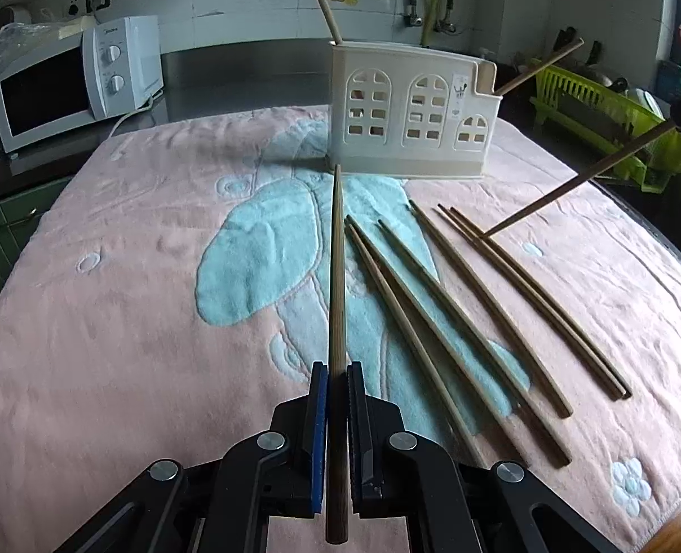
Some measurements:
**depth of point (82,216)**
about 0.300 metres

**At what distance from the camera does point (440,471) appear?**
about 0.066 metres

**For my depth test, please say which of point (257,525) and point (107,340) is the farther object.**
point (107,340)

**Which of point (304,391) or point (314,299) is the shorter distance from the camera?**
point (304,391)

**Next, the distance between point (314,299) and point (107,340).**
about 0.146 metres

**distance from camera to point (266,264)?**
about 0.255 metres

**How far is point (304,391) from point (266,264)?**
about 0.108 metres

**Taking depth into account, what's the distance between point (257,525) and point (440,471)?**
about 0.040 metres

